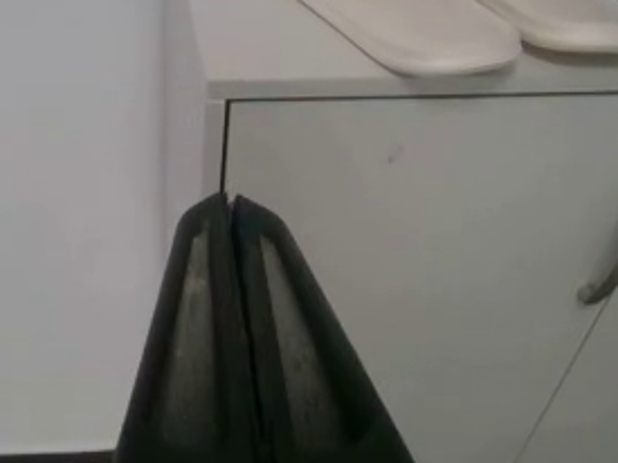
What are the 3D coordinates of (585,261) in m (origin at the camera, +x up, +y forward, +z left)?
(-0.014, 0.376, -0.127)

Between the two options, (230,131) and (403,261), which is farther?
(403,261)

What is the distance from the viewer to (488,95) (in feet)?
0.973

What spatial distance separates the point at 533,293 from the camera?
1.256 ft

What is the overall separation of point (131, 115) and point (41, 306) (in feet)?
0.682

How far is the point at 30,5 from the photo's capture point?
1.517ft

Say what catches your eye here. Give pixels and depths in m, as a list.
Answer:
- cabinet (421, 243): 0.341 m

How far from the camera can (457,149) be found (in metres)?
0.310

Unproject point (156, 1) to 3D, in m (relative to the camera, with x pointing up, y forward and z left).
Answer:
(0.152, 0.478, 0.102)

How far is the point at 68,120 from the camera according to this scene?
51.6 cm

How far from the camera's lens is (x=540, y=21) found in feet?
0.978

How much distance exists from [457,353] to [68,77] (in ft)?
1.028

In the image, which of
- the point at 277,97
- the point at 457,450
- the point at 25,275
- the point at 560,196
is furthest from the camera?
the point at 25,275

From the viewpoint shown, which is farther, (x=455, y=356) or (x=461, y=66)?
(x=455, y=356)

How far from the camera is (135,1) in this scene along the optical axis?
47.6 centimetres

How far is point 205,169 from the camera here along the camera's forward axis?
0.285m

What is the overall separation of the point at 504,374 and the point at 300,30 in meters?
0.229

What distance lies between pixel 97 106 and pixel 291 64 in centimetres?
28.2
